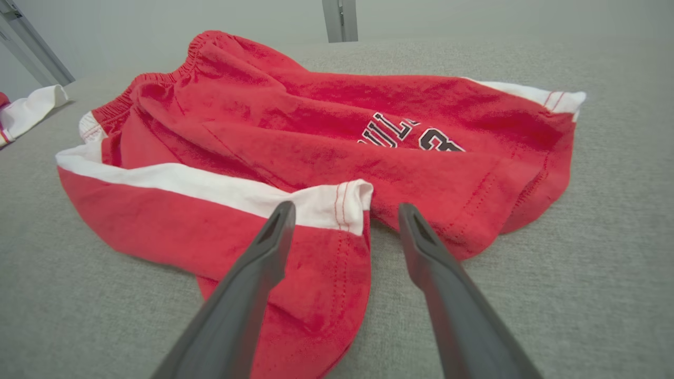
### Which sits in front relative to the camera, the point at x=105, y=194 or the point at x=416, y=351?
The point at x=416, y=351

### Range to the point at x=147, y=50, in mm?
Roughly 767 mm

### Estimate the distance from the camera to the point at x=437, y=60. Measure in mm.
Roughly 269 mm

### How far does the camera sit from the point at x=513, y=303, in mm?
Roughly 113 mm

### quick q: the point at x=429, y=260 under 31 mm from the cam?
No

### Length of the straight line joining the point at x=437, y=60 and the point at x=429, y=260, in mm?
Roughly 259 mm

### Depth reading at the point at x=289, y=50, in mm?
Roughly 357 mm

